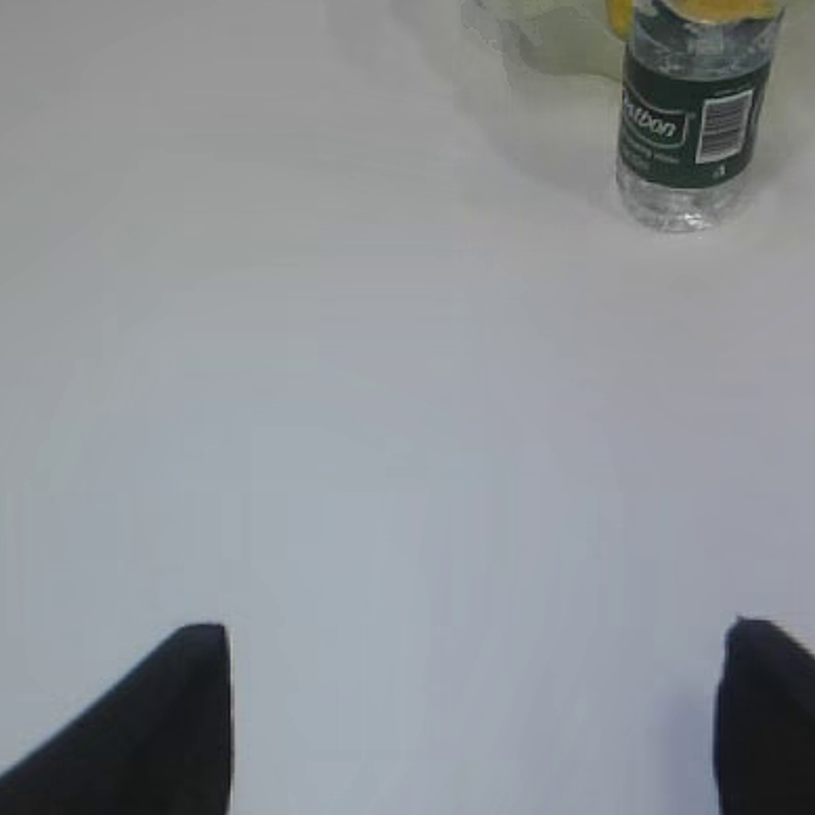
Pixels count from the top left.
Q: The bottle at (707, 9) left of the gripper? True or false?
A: false
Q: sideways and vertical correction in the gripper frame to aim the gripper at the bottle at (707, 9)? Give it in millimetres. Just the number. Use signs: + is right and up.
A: (89, 79)
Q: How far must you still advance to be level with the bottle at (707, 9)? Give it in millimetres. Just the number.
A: 311
